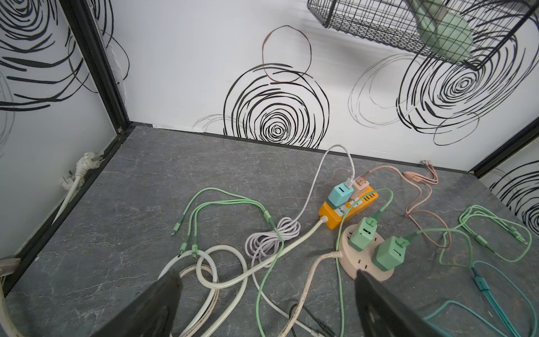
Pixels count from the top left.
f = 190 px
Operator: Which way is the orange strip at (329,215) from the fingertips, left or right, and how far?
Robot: Close to 13.3 cm to the right.
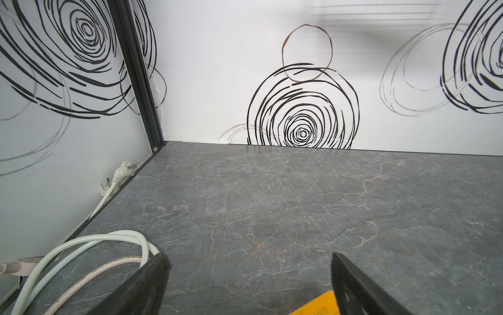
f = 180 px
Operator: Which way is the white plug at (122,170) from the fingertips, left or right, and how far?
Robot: Close to 26.8 cm to the left.
